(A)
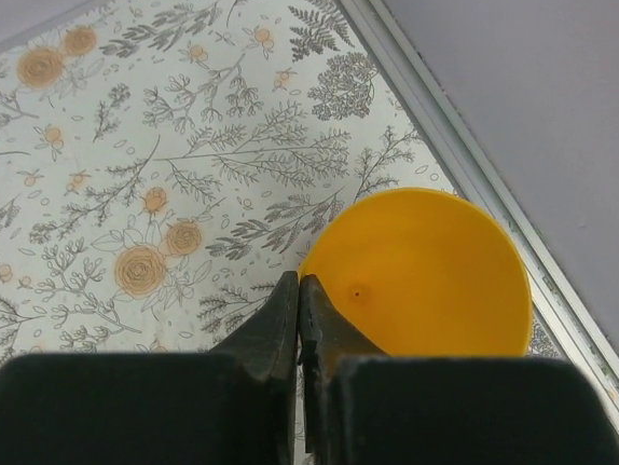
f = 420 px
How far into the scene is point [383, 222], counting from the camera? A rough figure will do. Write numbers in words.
seventeen centimetres
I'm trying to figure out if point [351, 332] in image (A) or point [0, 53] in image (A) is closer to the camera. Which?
point [351, 332] in image (A)
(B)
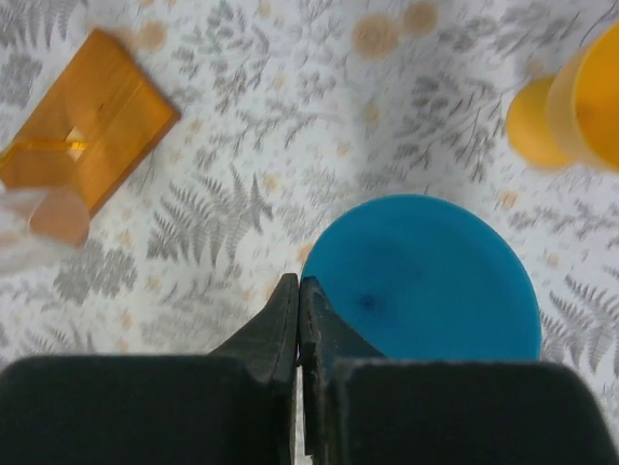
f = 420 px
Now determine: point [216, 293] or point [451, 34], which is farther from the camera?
point [216, 293]
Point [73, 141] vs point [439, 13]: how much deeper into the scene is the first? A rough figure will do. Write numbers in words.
eight centimetres
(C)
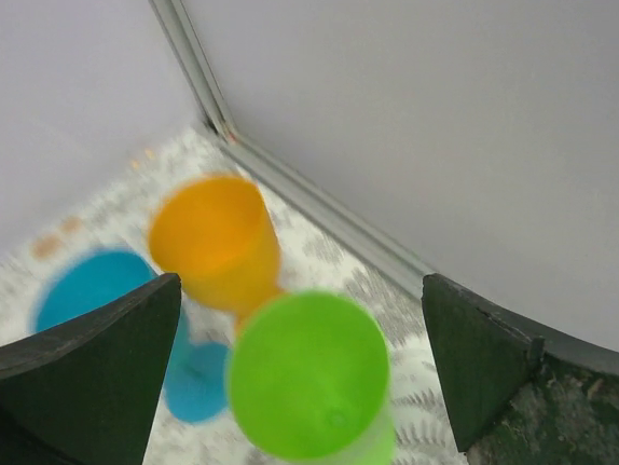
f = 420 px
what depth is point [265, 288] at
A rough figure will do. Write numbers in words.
thirty centimetres
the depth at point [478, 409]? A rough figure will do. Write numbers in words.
ten centimetres
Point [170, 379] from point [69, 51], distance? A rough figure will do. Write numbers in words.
thirty-nine centimetres
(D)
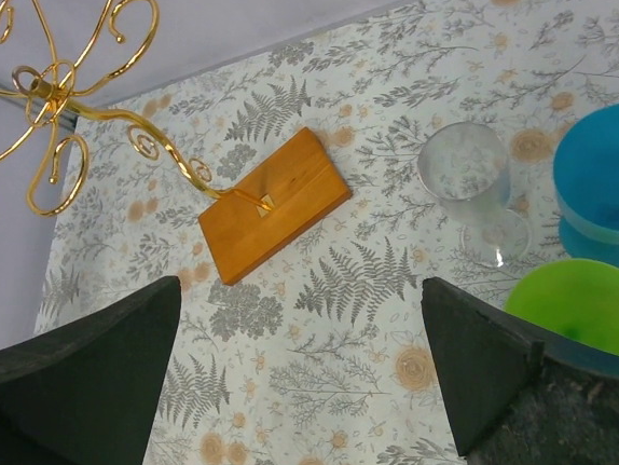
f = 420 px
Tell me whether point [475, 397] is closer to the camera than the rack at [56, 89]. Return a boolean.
true
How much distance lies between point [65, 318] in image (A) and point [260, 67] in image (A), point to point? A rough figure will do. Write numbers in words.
twenty-five centimetres
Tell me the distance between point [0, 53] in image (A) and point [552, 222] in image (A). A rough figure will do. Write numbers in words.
forty-eight centimetres
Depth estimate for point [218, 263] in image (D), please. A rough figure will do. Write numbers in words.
fifty-nine centimetres
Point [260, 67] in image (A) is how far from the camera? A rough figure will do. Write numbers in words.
thirty-six centimetres
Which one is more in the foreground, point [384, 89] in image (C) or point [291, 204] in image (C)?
point [384, 89] in image (C)
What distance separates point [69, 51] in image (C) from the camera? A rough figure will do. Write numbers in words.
forty-nine centimetres
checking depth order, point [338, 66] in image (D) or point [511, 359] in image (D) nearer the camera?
point [511, 359] in image (D)
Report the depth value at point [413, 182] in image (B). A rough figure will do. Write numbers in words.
thirty-nine centimetres
